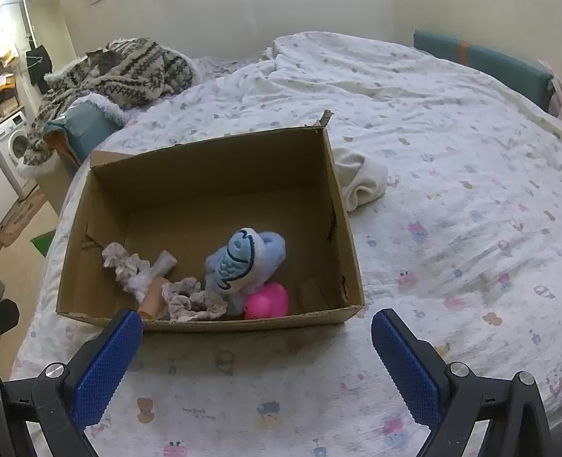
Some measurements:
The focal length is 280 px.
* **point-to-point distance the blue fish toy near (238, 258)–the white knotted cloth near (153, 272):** 12.7 cm
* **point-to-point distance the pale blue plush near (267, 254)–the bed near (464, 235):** 25.8 cm
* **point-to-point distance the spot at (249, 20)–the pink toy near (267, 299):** 166.8 cm
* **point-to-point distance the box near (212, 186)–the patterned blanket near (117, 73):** 72.6 cm
